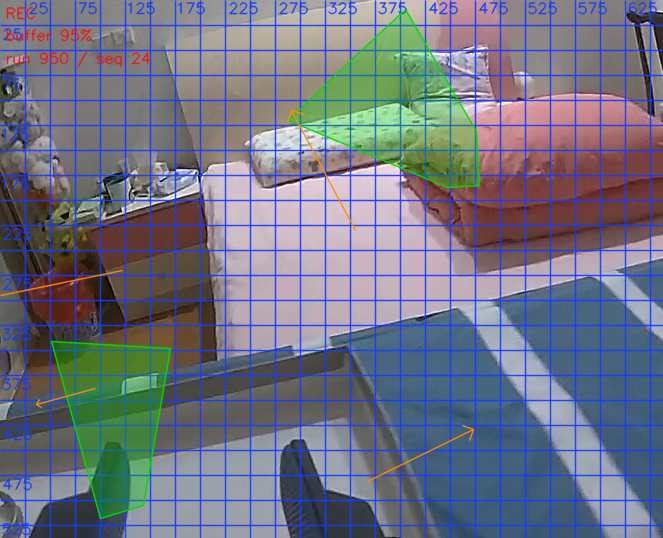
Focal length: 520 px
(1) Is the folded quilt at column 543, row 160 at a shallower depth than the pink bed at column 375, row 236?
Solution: yes
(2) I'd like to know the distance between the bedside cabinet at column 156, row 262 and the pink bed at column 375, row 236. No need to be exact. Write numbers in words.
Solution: one hundred centimetres
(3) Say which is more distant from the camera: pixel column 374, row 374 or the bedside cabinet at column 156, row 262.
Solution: the bedside cabinet at column 156, row 262
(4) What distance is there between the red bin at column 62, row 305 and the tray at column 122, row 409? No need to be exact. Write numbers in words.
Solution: one hundred seventy-one centimetres
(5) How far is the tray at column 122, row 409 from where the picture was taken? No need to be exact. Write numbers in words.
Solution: twenty-nine centimetres
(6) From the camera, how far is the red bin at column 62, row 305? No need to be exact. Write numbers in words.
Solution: one hundred seventy-six centimetres
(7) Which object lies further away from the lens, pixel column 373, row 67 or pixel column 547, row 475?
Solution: pixel column 373, row 67
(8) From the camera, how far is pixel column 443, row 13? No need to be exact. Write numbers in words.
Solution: two hundred five centimetres
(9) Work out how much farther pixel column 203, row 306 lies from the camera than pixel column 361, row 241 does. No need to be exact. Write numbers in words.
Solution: seventy-four centimetres
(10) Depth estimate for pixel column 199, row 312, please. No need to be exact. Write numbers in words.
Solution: one hundred ninety-six centimetres
